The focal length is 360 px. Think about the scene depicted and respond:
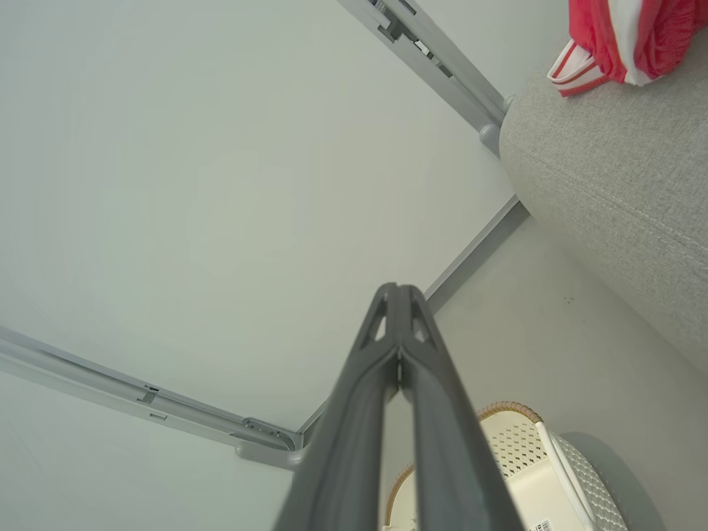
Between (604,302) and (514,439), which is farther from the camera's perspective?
(604,302)

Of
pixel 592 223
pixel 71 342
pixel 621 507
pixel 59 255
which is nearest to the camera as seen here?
pixel 592 223

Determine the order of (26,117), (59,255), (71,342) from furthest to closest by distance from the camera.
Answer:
(71,342), (59,255), (26,117)

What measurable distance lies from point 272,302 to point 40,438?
49.1 cm

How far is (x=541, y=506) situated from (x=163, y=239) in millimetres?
805

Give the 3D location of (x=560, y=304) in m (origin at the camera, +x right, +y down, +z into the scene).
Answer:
(0.365, 0.070, 0.608)

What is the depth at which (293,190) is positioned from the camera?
2.404 feet

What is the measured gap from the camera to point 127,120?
2.155 ft

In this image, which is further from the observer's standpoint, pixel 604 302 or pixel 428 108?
pixel 428 108

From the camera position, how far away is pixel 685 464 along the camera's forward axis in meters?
0.363

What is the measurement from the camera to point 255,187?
72.7cm

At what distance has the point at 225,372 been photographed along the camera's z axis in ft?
3.100

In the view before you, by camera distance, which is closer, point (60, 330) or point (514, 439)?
point (514, 439)

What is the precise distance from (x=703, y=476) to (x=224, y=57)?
0.874m

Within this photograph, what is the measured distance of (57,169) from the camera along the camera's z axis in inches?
27.12

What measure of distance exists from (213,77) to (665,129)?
652 mm

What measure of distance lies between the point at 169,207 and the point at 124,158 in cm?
11.3

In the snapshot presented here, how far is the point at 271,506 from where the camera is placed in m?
0.861

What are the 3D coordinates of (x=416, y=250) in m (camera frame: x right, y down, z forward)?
(0.143, -0.033, 0.812)

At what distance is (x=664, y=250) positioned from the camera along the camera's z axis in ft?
0.663

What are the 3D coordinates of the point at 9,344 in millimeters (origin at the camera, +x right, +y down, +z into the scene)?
(-757, 173, 831)

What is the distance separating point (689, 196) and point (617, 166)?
2.49 inches

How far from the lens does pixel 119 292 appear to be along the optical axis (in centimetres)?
81.8
